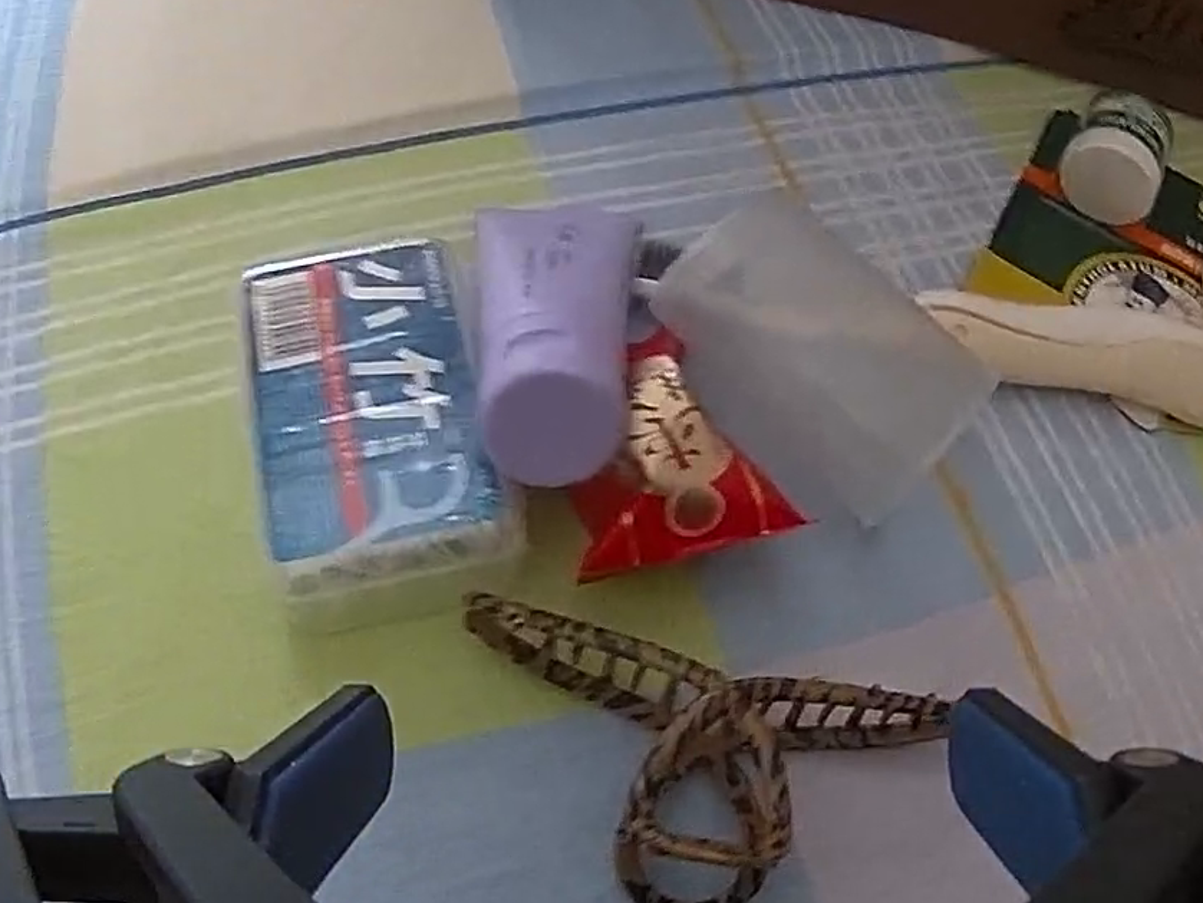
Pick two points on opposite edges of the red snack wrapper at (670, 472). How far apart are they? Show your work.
Real span ≈ 5.1 cm
Opposite edges: (634, 343), (694, 556)
Apparent span = √((694 − 634)² + (556 − 343)²) = 221 px
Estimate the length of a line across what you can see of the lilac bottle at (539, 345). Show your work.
Real span ≈ 3.0 cm
Opposite edges: (478, 345), (625, 345)
Apparent span = 625 − 478 = 147 px
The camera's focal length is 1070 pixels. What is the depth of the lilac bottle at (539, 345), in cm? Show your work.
Depth = focal length × real span ÷ apparent span = 1070 × 3.0 ÷ 147 = 21.8 cm
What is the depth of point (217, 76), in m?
0.303
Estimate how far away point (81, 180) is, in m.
0.279
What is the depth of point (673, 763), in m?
0.213
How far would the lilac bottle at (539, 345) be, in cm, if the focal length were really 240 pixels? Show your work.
Depth = focal length × real span ÷ apparent span = 240 × 3.0 ÷ 147 = 4.9 cm
